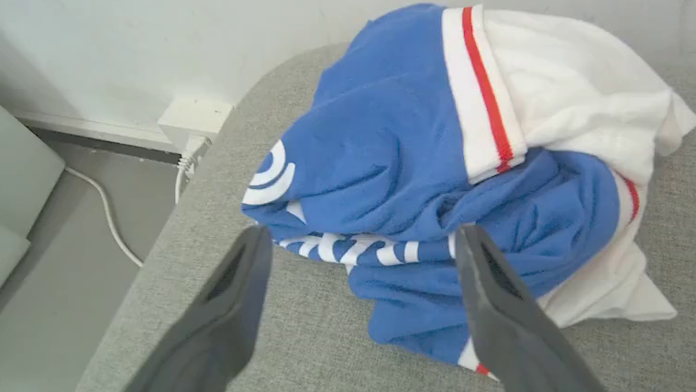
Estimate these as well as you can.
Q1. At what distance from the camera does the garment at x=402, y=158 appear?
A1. The garment at x=402, y=158 appears at a camera distance of 18.3cm.

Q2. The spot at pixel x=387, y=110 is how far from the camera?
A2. The picture puts the spot at pixel x=387, y=110 at a depth of 19.9cm.

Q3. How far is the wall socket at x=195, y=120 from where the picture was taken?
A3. The wall socket at x=195, y=120 sits 61.9cm from the camera.

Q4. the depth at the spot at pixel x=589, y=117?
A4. The depth of the spot at pixel x=589, y=117 is 15.5cm.

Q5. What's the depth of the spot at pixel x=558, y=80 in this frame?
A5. The spot at pixel x=558, y=80 appears at a camera distance of 17.3cm.

